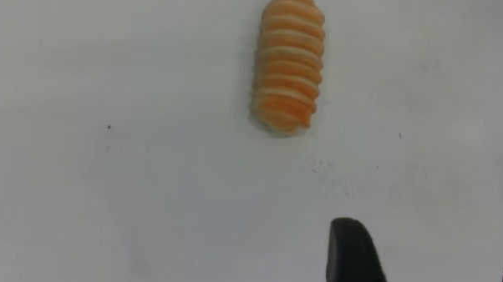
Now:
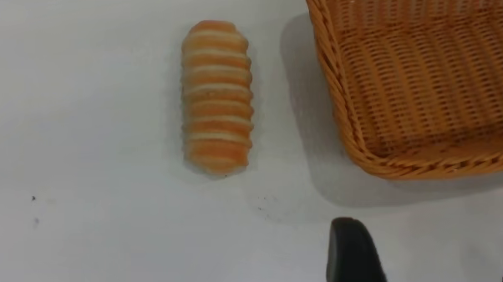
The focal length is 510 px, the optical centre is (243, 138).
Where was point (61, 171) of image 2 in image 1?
[137, 109]
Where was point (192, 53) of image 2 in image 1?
[272, 18]
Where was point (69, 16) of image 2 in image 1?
out of view
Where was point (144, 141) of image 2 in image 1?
[215, 95]
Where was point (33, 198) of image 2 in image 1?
[108, 127]
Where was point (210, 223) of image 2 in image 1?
[265, 176]
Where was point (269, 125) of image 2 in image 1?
[333, 98]
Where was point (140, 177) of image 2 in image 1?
[207, 126]
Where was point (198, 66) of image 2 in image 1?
[276, 29]
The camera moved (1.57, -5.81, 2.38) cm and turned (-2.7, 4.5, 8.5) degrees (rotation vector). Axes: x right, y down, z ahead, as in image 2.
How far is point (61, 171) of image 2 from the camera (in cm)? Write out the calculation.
Same point in image 1: (137, 109)
Lens distortion: small
Corrected for the turn = (137, 109) rotated by (2.7, -4.5, -8.5) degrees = (89, 103)
Shift in y = 103 − 171 = -68 px
Pixels from centre = 103 − 138 = -35 px
Depth = (focal length × move down − pixels from centre × move ahead) / shift = (510 × (-5.81) − (-35) × 2.38) / (-68) = (-2963.1 − (-83.3)) / (-68) = -2879.8 / (-68) = 42.4 cm
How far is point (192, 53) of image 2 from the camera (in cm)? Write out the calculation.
Same point in image 1: (272, 18)
Lens distortion: small
Corrected for the turn = (272, 18) rotated by (2.7, -4.5, -8.5) degrees = (212, -8)
Shift in y = -8 − 53 = -61 px
Pixels from centre = -8 − 138 = -146 px
Depth = (focal length × move down − pixels from centre × move ahead) / shift = (510 × (-5.81) − (-146) × 2.38) / (-61) = (-2963.1 − (-347.48)) / (-61) = -2615.62 / (-61) = 42.9 cm
